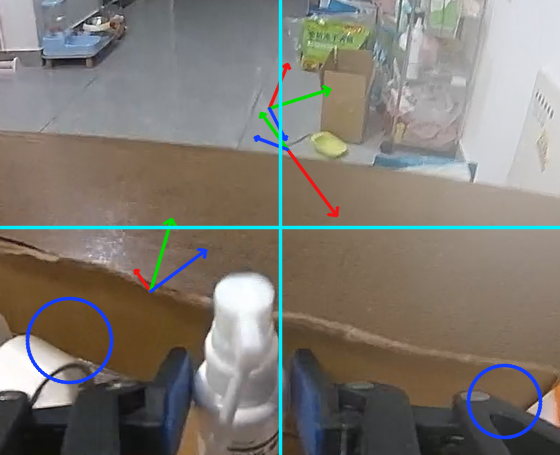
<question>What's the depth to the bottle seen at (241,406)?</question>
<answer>About 12.3cm.</answer>
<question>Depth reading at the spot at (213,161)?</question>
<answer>About 36.1cm.</answer>
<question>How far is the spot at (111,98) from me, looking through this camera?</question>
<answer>About 218.3cm.</answer>
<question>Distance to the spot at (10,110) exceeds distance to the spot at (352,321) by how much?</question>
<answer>About 181.2cm.</answer>
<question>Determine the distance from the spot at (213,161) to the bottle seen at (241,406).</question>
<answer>About 25.7cm.</answer>
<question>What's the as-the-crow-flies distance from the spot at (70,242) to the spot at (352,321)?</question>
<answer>About 16.2cm.</answer>
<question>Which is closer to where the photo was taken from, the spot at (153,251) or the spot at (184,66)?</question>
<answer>The spot at (153,251).</answer>
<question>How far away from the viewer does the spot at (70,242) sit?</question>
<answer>About 28.5cm.</answer>
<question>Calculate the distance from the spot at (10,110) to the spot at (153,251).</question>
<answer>About 216.8cm.</answer>
